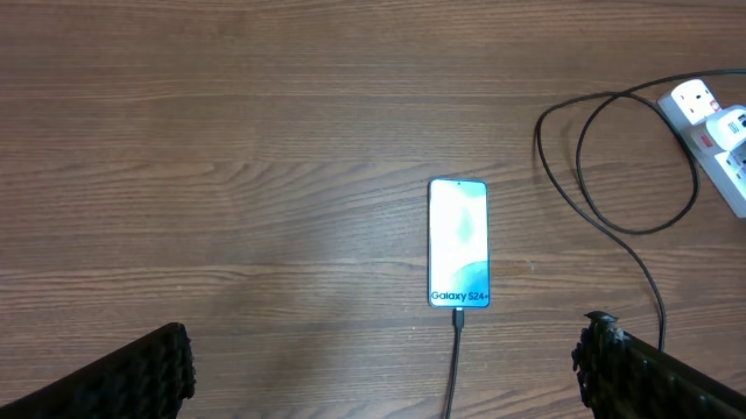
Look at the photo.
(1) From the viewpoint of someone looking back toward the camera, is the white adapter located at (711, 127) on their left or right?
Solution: left
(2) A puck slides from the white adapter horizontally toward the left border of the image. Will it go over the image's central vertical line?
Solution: yes
